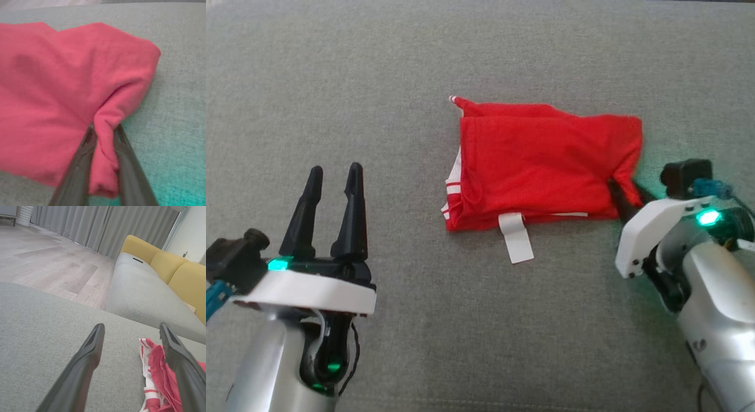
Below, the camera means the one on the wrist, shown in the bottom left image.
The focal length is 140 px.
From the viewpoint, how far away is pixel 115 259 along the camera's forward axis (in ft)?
11.772

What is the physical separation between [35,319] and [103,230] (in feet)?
11.807

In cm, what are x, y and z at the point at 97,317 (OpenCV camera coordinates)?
(-1.3, 2.1, 38.3)

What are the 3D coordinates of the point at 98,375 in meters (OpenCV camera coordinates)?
(-0.007, 0.104, 0.218)

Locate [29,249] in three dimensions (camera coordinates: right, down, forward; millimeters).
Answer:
(-859, -715, 1867)

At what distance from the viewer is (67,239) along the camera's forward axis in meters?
3.354

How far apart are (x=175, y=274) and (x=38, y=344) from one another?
160.6cm

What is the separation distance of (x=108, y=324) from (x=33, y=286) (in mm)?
974

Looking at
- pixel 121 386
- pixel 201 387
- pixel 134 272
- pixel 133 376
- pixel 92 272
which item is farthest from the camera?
pixel 92 272

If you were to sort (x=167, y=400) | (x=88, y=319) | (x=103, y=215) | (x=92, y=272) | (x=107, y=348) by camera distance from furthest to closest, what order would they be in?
1. (x=103, y=215)
2. (x=92, y=272)
3. (x=88, y=319)
4. (x=107, y=348)
5. (x=167, y=400)

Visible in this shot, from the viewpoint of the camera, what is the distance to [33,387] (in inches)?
7.24

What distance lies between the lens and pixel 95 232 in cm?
341.3

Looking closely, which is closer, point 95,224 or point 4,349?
point 4,349

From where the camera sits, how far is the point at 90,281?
5.482ft

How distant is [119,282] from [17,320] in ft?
2.492

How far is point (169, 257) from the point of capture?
182.2 cm

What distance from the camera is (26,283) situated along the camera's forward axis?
1.155 meters

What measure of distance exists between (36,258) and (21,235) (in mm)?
863

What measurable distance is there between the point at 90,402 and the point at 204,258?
6.625ft

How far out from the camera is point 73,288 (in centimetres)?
135.7

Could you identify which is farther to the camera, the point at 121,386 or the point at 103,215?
the point at 103,215

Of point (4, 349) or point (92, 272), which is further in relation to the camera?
point (92, 272)

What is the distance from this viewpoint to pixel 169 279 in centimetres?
160.7
